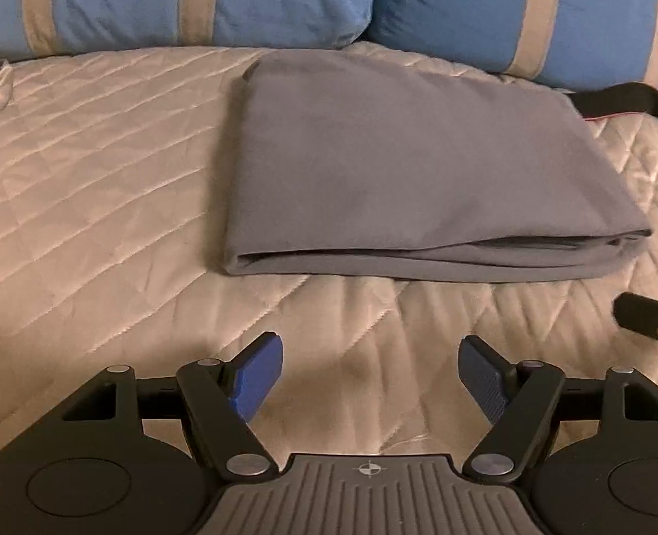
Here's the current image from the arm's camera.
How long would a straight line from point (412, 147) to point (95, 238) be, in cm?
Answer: Best guess: 20.7 cm.
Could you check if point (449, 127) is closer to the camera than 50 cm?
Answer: yes
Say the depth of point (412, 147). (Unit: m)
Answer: It's about 0.238 m away.
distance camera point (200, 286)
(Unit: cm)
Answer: Roughly 22.2 cm from the viewpoint.
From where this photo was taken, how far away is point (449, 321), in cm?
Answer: About 21.6 cm.
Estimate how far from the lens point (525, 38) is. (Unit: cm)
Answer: 39.5 cm from the camera.
